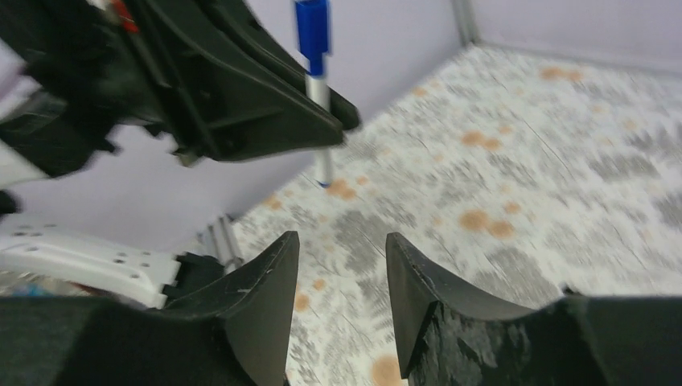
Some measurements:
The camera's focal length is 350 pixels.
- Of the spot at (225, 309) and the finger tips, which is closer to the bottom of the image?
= the spot at (225, 309)
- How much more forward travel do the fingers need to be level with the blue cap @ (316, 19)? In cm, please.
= 6.8
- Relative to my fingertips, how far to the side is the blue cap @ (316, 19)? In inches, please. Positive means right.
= -0.4
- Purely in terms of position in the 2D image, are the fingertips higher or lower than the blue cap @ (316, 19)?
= lower
